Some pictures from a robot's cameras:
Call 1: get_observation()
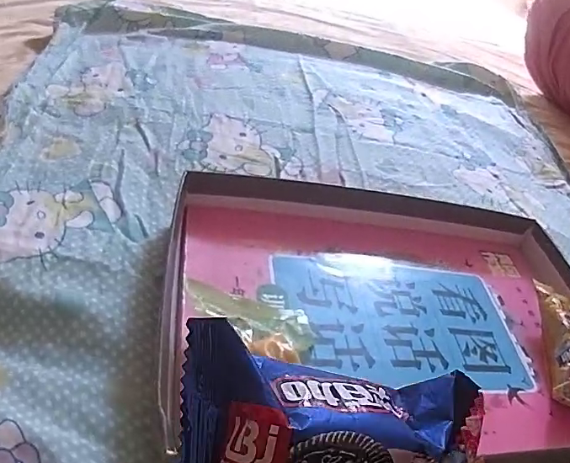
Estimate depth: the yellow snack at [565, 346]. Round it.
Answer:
Approximately 30 centimeters.
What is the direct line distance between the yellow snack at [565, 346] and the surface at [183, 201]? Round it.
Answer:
Around 28 centimeters, point to point.
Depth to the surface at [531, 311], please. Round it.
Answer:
About 37 centimeters from the camera.
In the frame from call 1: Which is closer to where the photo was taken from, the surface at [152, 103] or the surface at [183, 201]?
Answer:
Should be the surface at [183, 201].
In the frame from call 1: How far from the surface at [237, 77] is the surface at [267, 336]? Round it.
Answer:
About 41 centimeters, straight-line.
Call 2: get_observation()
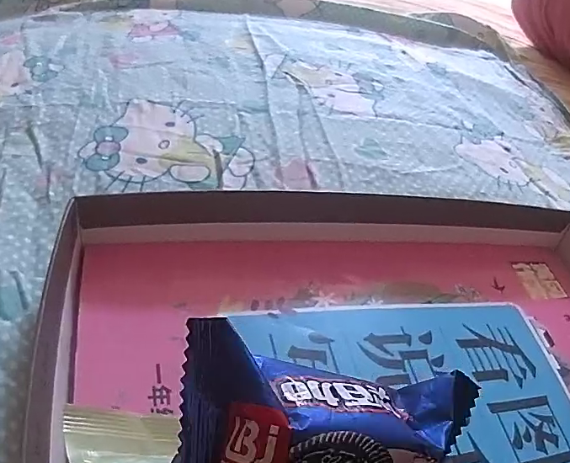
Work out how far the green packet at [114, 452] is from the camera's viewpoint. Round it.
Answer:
About 14 centimeters from the camera.
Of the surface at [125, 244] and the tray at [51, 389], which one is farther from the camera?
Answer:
The surface at [125, 244] is the more distant one.
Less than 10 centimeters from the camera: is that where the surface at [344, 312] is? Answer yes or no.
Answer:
no
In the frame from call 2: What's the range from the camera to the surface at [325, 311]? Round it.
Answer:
24 centimeters from the camera.
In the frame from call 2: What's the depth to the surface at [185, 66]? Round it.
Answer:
About 43 centimeters from the camera.
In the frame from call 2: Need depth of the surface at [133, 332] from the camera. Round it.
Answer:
Roughly 21 centimeters from the viewpoint.
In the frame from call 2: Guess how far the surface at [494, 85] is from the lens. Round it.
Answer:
The depth is 56 centimeters.
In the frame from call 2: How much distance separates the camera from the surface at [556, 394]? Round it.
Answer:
Close to 22 centimeters.
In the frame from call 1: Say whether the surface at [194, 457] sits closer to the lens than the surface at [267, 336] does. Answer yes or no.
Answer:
yes
